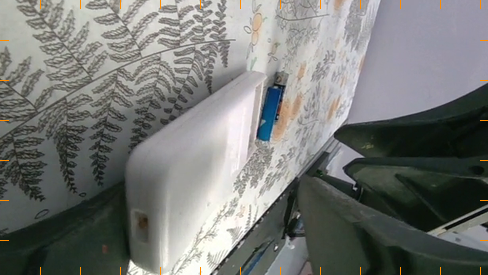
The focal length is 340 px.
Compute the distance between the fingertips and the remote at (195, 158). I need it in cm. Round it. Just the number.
2
